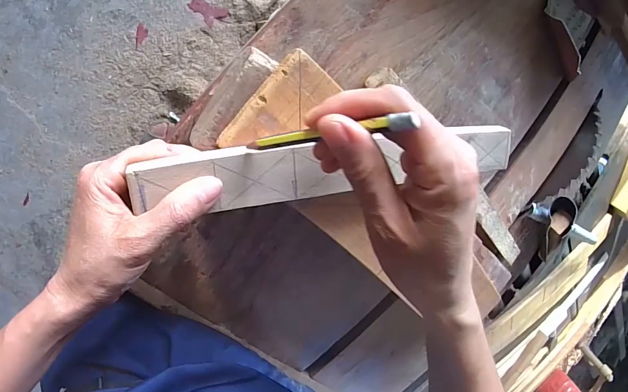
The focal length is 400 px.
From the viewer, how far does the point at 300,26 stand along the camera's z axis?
0.285m

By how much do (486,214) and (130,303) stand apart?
14.76 inches

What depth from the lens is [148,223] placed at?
0.205 m

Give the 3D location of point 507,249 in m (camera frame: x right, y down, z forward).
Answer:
(0.246, 0.057, 0.451)

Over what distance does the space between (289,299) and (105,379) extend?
0.614 feet

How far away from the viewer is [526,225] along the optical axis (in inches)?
19.02

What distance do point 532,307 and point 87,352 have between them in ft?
2.487

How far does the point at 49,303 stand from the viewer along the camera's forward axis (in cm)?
19.8

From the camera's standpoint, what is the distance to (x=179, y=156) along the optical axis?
231mm

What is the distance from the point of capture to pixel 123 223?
0.679 ft

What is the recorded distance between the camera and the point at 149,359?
11.19 inches

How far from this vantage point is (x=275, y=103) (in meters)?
0.243

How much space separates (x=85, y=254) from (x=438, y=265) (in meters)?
0.193

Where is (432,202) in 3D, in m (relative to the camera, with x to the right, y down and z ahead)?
(0.054, 0.002, 0.173)

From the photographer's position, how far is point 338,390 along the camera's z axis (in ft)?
1.531

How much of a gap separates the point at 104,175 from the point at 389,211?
161 millimetres

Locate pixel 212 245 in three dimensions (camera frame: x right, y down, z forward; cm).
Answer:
(-8.5, 4.1, 32.2)
